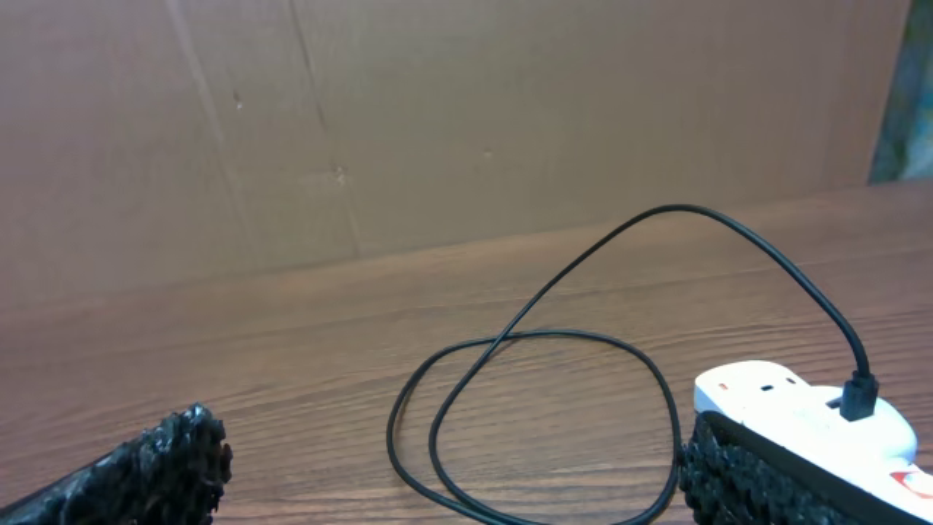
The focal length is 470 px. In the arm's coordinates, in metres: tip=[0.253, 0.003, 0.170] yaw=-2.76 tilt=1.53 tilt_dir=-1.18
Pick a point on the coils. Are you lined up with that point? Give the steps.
Coils: pixel (540, 423)
Spot straight below the gripper: below the image
Error right in the image ≈ 0.025 m
Error up in the image ≈ 0.177 m
Image right, in the arm's axes = (cos(yaw), sin(yaw)) = (cos(-2.76), sin(-2.76)) = (-0.928, -0.372)
Image up, in the arm's axes = (-sin(yaw), cos(yaw)) = (0.372, -0.928)
Move = error right * image right + error up * image up = 0.025 * (-0.928, -0.372) + 0.177 * (0.372, -0.928) = (0.043, -0.174) m
New position = tip + move = (0.253, 0.003) + (0.043, -0.174) = (0.296, -0.171) m
Distance to move = sqrt(0.043^2 + (-0.174)^2) = 0.179 m
Lined up (within 0.02 m)? 0.179 >= 0.02, so no
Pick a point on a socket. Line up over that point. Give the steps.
Socket: pixel (796, 409)
Spot straight below the gripper: below the image
Error right in the image ≈ 0.152 m
Error up in the image ≈ 0.113 m
Image right, in the arm's axes = (cos(yaw), sin(yaw)) = (cos(-2.76), sin(-2.76)) = (-0.928, -0.372)
Image up, in the arm's axes = (-sin(yaw), cos(yaw)) = (0.372, -0.928)
Move = error right * image right + error up * image up = 0.152 * (-0.928, -0.372) + 0.113 * (0.372, -0.928) = (-0.099, -0.161) m
New position = tip + move = (0.253, 0.003) + (-0.099, -0.161) = (0.154, -0.158) m
Distance to move = sqrt((-0.099)^2 + (-0.161)^2) = 0.189 m
Lined up to begin with (within 0.02 m)? 0.189 >= 0.02, so no
